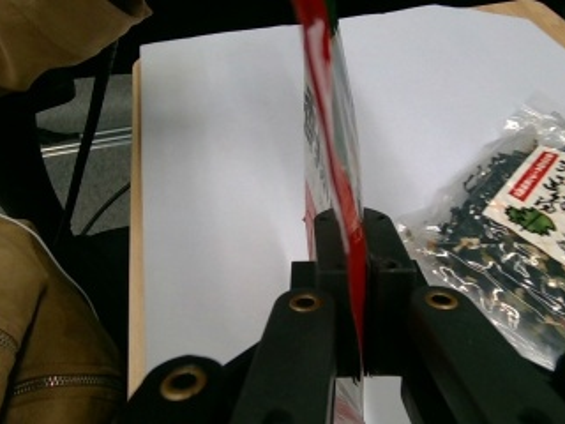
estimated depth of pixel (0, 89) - 35.7 centimetres
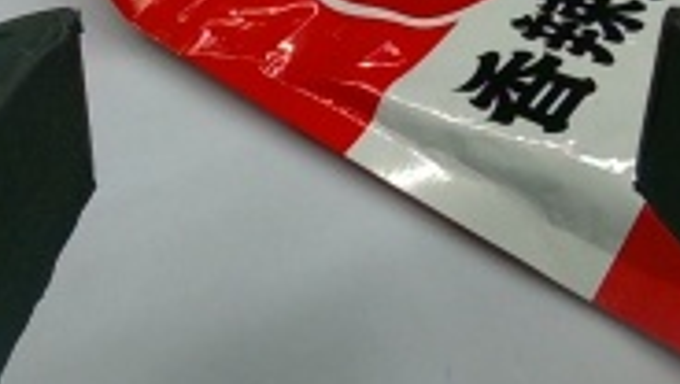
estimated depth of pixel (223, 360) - 15.7 centimetres
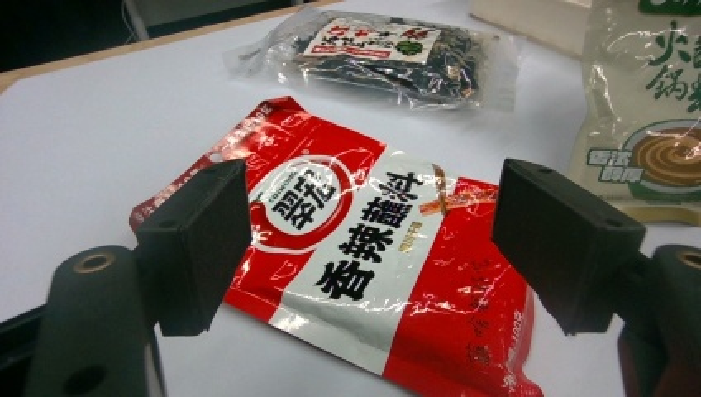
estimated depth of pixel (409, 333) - 15.9 centimetres
